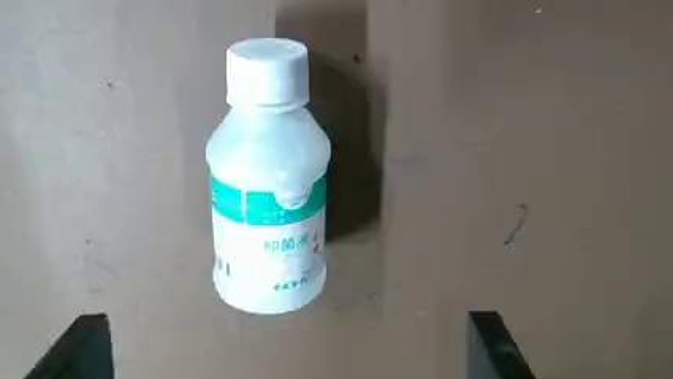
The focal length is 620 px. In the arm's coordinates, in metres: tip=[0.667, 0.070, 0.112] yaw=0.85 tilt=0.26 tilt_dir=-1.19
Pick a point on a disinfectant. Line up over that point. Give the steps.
Disinfectant: pixel (266, 187)
Spot straight below the gripper: (331, 176)
Gap right in the picture ~ -0.021 m
Gap up in the picture ~ 0.003 m
Picture right, in the arm's axes = (cos(yaw), sin(yaw)) = (cos(0.85), sin(0.85)) = (0.660, 0.751)
Picture up, in the arm's axes = (-sin(yaw), cos(yaw)) = (-0.751, 0.660)
Move = gap right * picture right + gap up * picture up = -0.021 * (0.660, 0.751) + 0.003 * (-0.751, 0.660) = (-0.016, -0.014) m
Goal = tip + move = (0.667, 0.070) + (-0.016, -0.014) = (0.651, 0.056) m
Distance to move = sqrt((-0.016)**2 + (-0.014)**2) = 0.021 m
Already lined up (within 0.02 m)? 0.021 >= 0.02, so no
